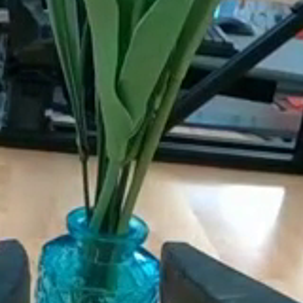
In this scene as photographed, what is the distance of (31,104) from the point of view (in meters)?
0.738

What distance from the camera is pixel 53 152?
0.753 meters

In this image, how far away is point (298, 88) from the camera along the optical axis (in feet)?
3.810

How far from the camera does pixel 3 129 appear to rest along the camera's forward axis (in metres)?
0.745

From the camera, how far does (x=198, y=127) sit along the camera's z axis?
3.050 feet

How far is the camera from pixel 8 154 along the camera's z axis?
28.25 inches

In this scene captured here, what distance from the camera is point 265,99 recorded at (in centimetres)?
120.7

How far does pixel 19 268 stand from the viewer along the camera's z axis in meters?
0.093

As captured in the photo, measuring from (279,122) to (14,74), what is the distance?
0.495m

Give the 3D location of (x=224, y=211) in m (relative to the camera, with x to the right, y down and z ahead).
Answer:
(0.073, 0.063, 0.669)

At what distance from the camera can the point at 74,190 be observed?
0.647 m

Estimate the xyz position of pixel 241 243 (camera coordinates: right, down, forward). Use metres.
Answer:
(0.081, 0.086, 0.596)

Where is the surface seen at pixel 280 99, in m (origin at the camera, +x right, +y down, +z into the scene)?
(0.235, -0.097, 1.215)
